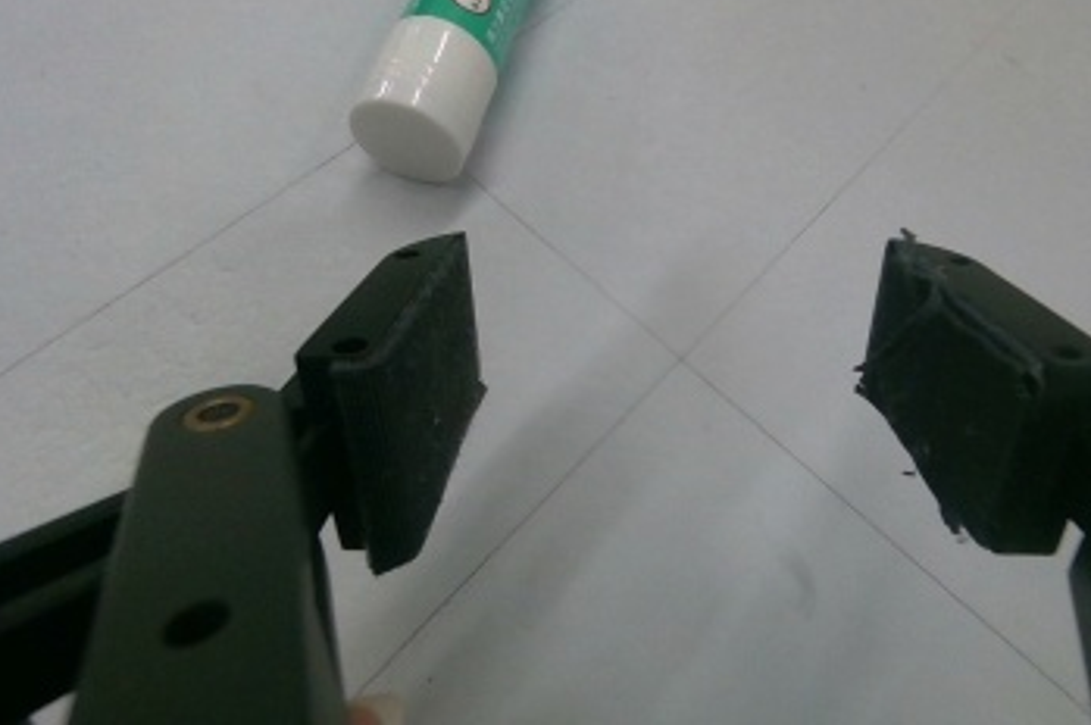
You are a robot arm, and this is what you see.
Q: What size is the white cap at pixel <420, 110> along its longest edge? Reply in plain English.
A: The true length of the white cap at pixel <420, 110>, not its pixel size, is 3.5 cm.
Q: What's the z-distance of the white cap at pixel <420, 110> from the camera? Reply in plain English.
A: The white cap at pixel <420, 110> appears at a camera distance of 14.0 cm.
